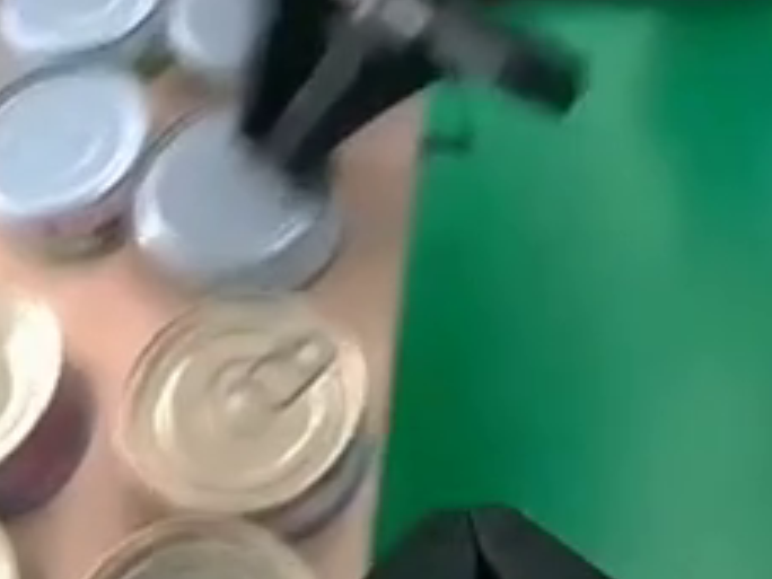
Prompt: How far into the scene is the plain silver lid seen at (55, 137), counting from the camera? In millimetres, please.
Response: 463 millimetres

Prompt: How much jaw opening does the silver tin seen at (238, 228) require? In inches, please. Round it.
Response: 2 inches

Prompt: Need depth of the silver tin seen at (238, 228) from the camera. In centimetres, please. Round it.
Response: 42 centimetres

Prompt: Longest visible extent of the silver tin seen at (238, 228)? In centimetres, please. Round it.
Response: 8 centimetres

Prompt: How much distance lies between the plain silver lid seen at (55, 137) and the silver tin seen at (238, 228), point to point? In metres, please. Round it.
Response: 0.10 metres

